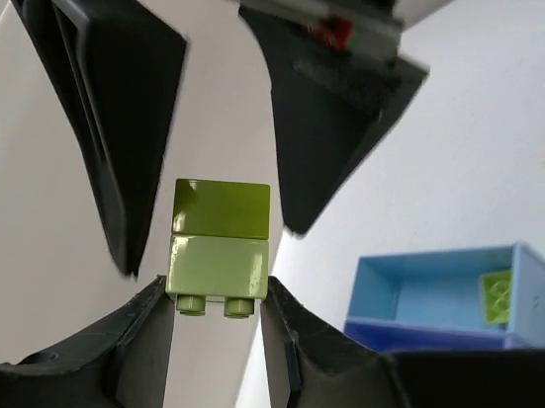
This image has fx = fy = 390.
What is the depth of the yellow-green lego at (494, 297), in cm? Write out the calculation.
True span ≈ 4.7 cm
Edges: (493, 323), (496, 272)
Span in pixels = √((496 − 493)² + (323 − 272)²) = 51 px
Distance from the camera = focal length × true span ÷ span in pixels = 390 × 4.7 ÷ 51 = 35.9 cm
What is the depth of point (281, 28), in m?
0.16
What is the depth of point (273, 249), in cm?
71.1
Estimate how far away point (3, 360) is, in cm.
48.5
